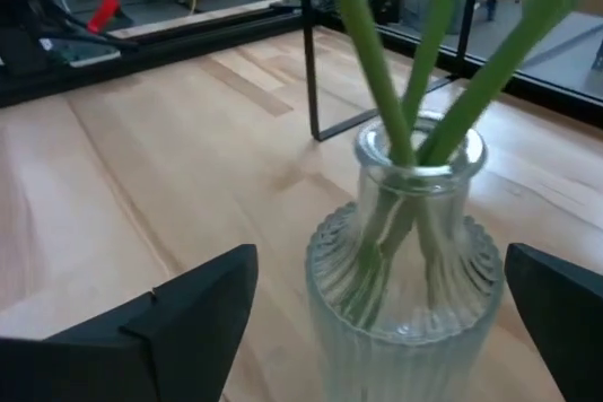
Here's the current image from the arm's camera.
In camera coordinates, the small vase at pixel x=405, y=277 has a depth of 9.0 centimeters.
